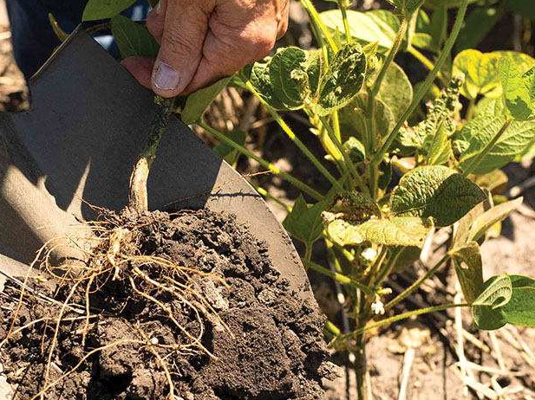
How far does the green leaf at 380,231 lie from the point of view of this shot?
24.5 inches or so.
